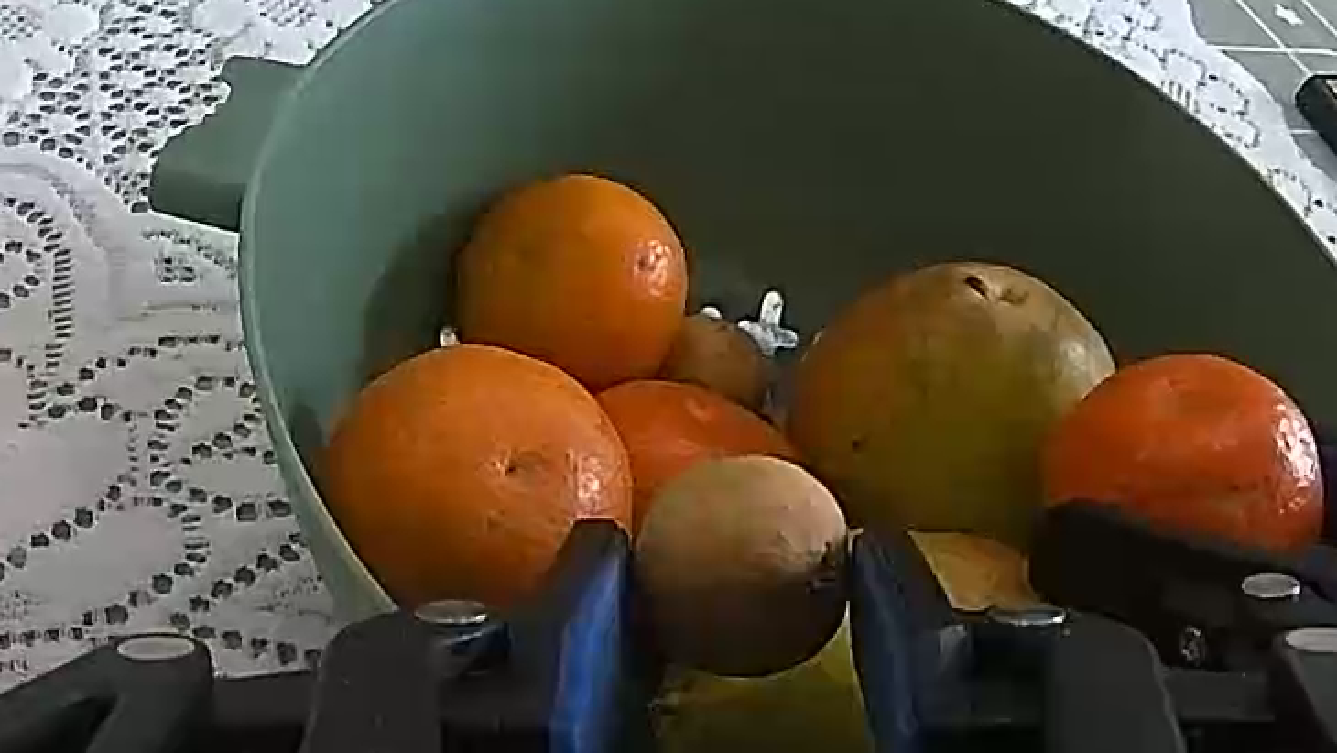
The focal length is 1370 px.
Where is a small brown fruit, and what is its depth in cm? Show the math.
Position in the image: (744, 565)
Edge pixels: (741, 457), (741, 678)
Apparent size = 678 - 457 = 221 px
Physical size ~ 2.5 cm
Distance from the camera = focal length * physical size / apparent size = 1370 * 2.5 / 221 = 15.5 cm
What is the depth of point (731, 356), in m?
0.265
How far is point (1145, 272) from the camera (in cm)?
27.7
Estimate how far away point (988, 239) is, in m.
0.295
